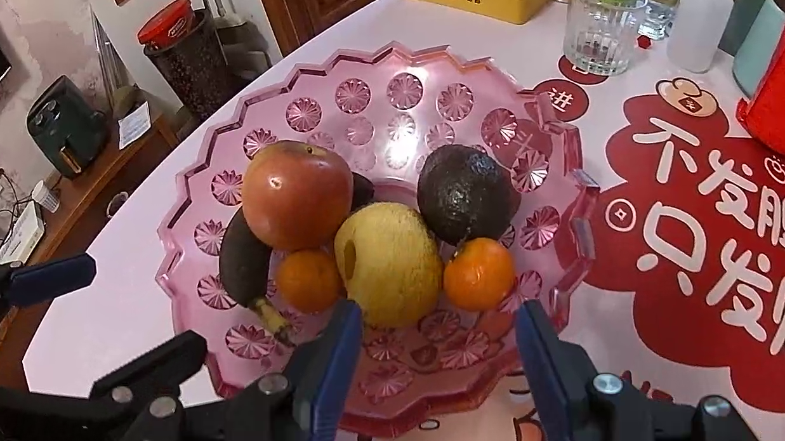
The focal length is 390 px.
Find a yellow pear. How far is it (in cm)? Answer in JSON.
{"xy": [387, 264], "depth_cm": 19.4}
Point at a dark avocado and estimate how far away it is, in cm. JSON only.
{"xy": [466, 195], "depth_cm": 21.5}
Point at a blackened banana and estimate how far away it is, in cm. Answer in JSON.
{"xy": [243, 263], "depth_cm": 21.4}
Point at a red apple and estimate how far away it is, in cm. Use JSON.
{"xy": [297, 195], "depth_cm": 20.5}
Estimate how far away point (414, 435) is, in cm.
20.2
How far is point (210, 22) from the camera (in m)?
0.997
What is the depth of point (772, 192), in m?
0.272
